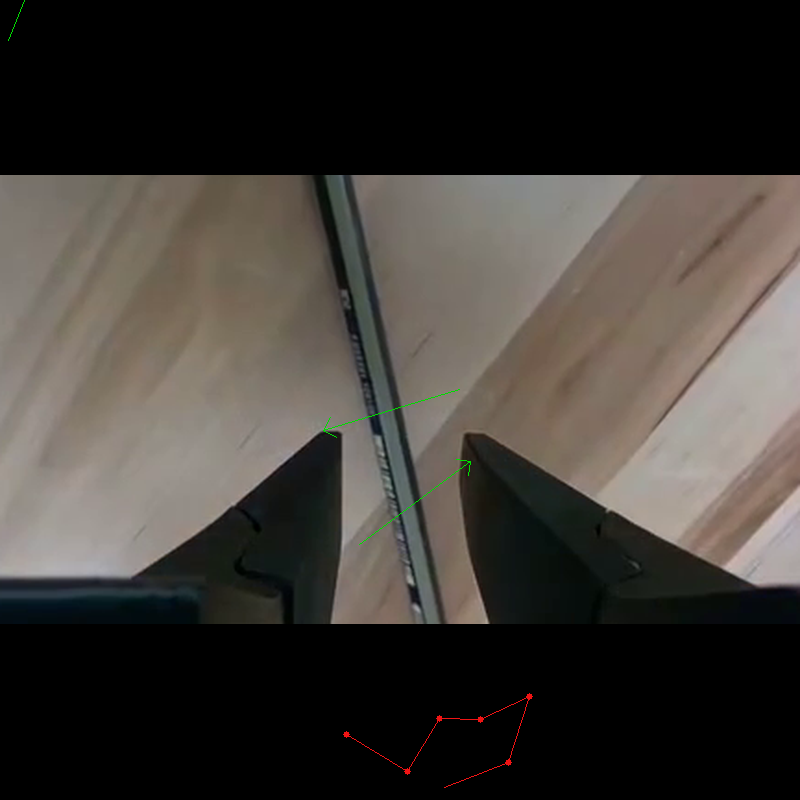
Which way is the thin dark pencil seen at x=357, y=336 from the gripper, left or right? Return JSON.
{"result": "left"}
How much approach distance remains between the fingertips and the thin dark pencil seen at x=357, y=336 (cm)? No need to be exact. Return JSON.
{"result_cm": 3}
